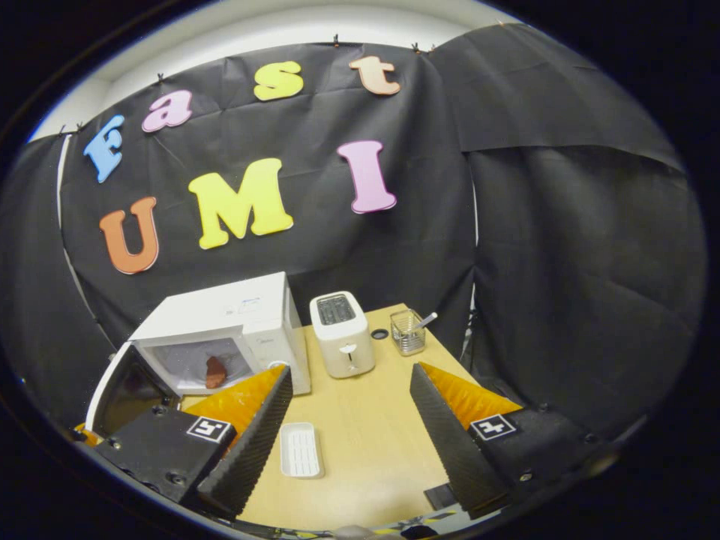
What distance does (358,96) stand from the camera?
729 mm

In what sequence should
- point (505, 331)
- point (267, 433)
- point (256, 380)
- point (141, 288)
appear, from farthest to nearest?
point (505, 331)
point (141, 288)
point (256, 380)
point (267, 433)

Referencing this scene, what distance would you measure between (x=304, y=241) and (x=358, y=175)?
0.343 m

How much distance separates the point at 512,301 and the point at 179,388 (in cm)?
123.4

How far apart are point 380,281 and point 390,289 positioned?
59mm

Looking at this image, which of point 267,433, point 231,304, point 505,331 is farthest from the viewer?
point 505,331

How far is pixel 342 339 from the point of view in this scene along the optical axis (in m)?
0.502

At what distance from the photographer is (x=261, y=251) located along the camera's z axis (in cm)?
81.1

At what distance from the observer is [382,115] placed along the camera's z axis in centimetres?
76.7

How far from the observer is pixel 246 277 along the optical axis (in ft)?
2.683

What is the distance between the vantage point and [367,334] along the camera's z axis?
536mm

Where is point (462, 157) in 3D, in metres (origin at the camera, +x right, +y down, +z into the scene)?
(0.461, -0.565, 0.878)

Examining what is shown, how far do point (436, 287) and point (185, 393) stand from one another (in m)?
1.047

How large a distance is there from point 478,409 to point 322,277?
32.85 inches

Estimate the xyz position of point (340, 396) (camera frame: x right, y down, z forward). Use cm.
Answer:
(-4.0, 33.7, 48.8)

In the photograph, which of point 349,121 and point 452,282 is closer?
point 349,121

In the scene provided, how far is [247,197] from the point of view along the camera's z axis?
0.753 m

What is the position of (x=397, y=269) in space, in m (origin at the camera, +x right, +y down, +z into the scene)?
(0.153, -0.002, 0.955)

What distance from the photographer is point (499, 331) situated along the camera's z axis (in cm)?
95.4

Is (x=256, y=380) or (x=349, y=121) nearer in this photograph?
(x=256, y=380)

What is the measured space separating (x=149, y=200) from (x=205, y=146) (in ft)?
1.029

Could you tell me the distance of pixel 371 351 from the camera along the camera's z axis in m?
0.553

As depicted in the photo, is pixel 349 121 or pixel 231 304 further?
pixel 349 121
